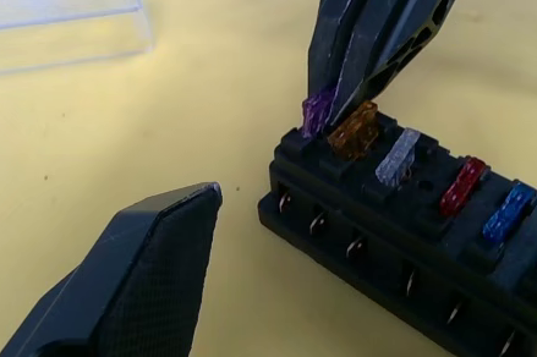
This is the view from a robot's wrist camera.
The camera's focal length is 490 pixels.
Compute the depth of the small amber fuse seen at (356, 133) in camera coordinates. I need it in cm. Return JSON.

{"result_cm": 14.0}

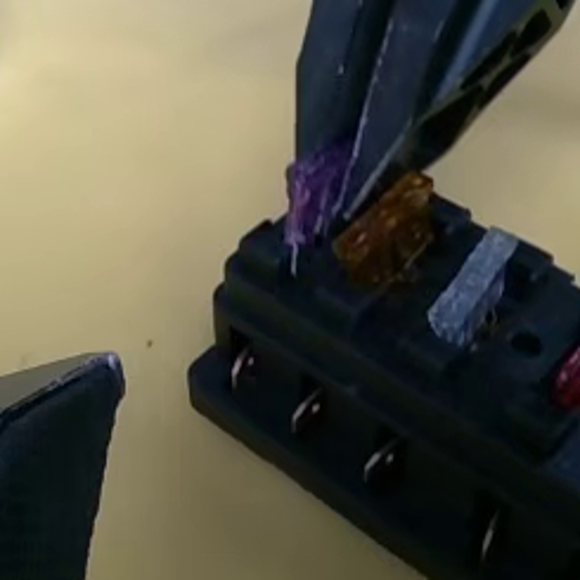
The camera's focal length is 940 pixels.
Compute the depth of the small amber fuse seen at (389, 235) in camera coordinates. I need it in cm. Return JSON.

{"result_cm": 13.6}

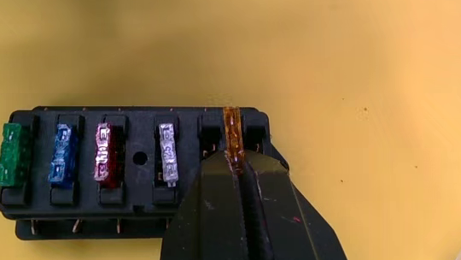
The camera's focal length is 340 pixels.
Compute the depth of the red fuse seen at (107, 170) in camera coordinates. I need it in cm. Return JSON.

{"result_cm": 9.9}

